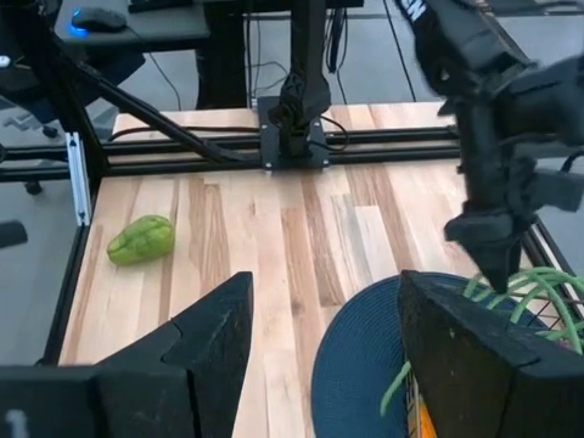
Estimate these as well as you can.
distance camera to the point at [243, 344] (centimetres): 9
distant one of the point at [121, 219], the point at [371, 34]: point at [371, 34]
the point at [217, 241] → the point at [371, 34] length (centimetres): 241
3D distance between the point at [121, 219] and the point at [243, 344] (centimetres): 65
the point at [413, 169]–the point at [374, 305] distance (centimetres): 31
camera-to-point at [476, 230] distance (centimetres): 39
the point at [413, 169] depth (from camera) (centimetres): 77
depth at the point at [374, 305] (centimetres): 59
